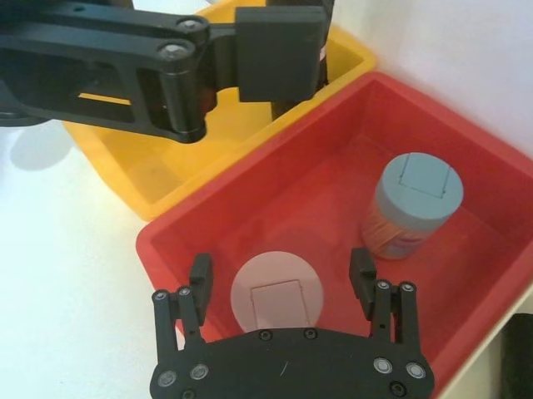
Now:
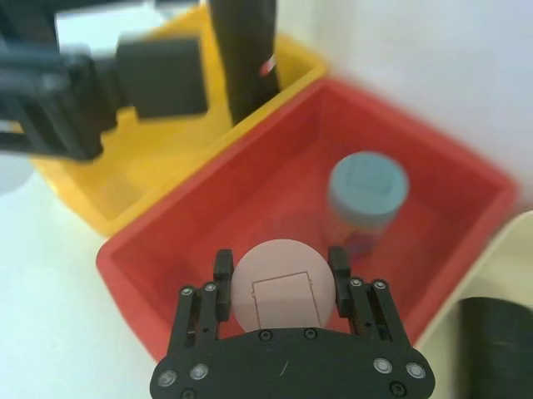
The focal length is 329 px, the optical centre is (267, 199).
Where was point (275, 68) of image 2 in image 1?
[325, 59]
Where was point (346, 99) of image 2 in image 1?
[397, 95]
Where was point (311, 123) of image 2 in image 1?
[355, 118]
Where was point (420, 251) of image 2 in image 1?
[463, 259]
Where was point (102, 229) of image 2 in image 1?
[142, 213]
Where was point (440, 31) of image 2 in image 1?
[514, 27]
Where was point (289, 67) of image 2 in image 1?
[337, 60]
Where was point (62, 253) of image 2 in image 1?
[96, 233]
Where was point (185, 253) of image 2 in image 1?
[218, 243]
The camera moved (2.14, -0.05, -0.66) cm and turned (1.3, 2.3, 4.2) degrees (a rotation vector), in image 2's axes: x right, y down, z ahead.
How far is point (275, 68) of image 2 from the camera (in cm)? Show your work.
In image 1: (325, 59)
Lens distortion: small
Without the rotation = (325, 59) rotated by (-1.3, -2.3, -4.2) degrees = (301, 65)
Shift in x = 301 - 275 = 26 px
Pixels from centre = 301 - 267 = 34 px
Depth = (focal length · move right - pixels from centre · move ahead) / shift = (329 · 2.14 - 34 · (-0.66)) / 26 = (704.06 - (-22.44)) / 26 = 726.5 / 26 = 27.9 cm
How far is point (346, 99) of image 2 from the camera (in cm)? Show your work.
In image 1: (397, 95)
Lens distortion: small
Without the rotation = (397, 95) rotated by (-1.3, -2.3, -4.2) degrees = (374, 96)
Shift in x = 374 - 346 = 28 px
Pixels from centre = 374 - 267 = 107 px
Depth = (focal length · move right - pixels from centre · move ahead) / shift = (329 · 2.14 - 107 · (-0.66)) / 28 = (704.06 - (-70.62)) / 28 = 774.68 / 28 = 27.7 cm
